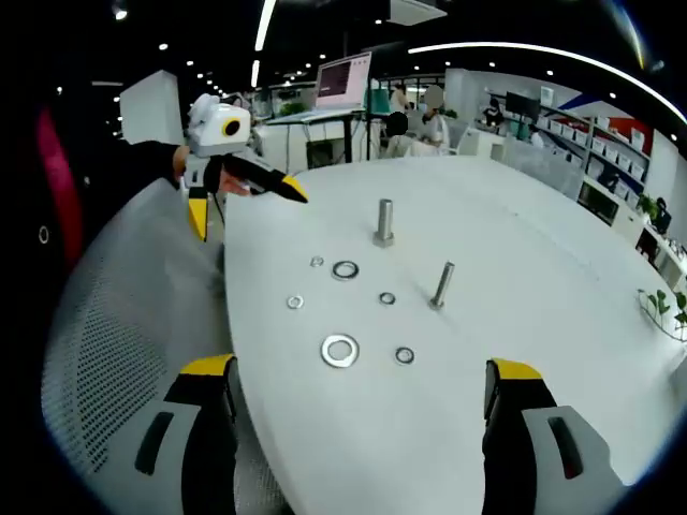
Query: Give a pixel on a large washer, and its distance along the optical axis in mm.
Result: (x=345, y=268), 292 millimeters
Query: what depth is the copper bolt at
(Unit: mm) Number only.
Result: Not in view.
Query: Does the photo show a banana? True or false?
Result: False.
